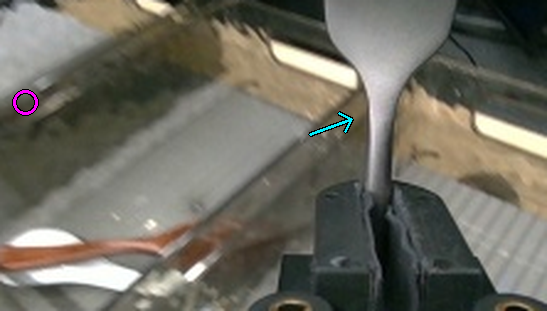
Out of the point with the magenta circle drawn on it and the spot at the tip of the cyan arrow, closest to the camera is the spot at the tip of the cyan arrow.
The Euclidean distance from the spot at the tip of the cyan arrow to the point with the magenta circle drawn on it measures twenty centimetres.
